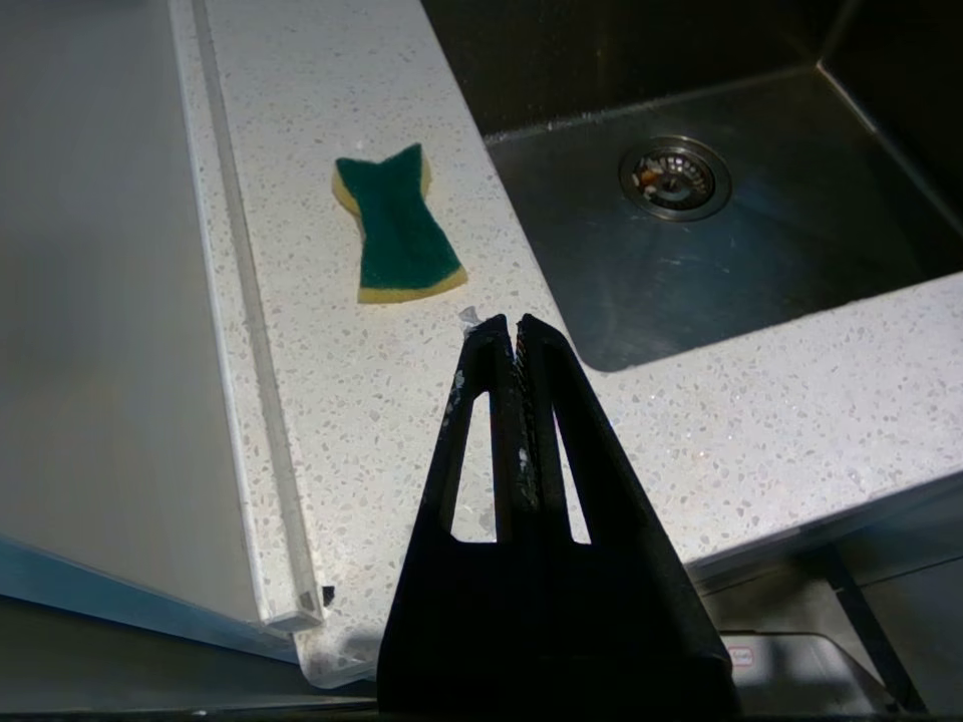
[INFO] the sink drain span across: 12 centimetres
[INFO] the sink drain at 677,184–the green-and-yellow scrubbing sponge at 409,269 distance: 45 centimetres
